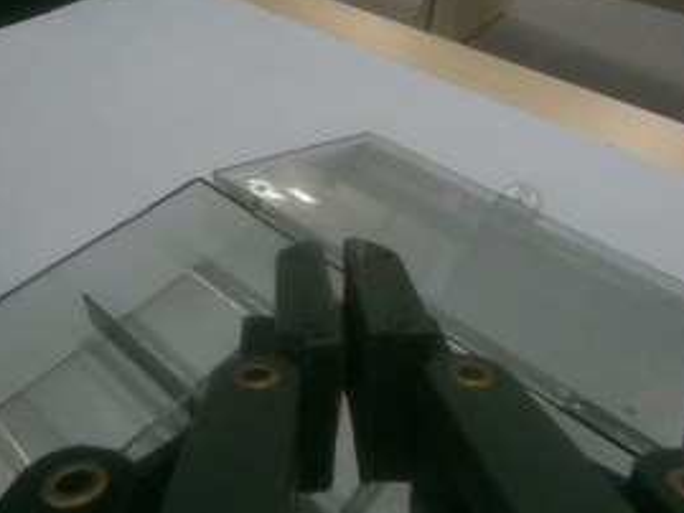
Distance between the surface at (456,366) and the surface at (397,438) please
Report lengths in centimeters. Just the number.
1.4

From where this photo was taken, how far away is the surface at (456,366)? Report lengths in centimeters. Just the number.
7.5

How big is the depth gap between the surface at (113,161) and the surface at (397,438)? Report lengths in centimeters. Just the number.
20.7

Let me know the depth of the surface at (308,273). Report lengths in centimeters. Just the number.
9.4

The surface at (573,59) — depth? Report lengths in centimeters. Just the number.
189.2

